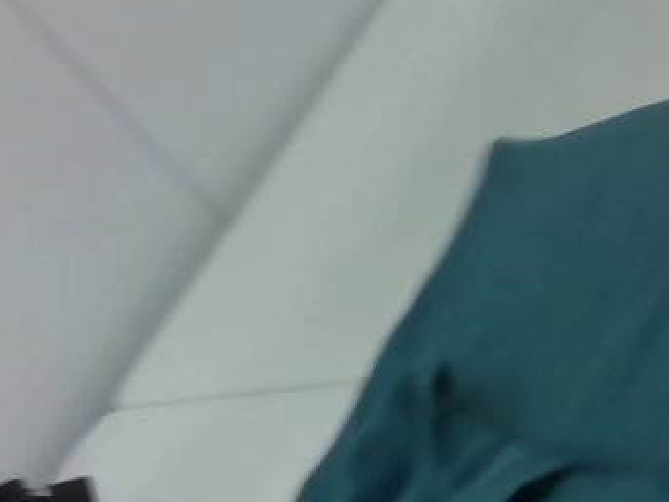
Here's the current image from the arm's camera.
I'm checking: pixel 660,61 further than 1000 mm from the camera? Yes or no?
no
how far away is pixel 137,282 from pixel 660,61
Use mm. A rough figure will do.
around 478 mm
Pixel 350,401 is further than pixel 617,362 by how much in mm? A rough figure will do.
around 148 mm
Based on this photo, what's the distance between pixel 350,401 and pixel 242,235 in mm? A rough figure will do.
around 372 mm
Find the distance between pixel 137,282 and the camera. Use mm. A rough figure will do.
around 1005 mm
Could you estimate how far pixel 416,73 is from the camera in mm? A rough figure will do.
around 1015 mm
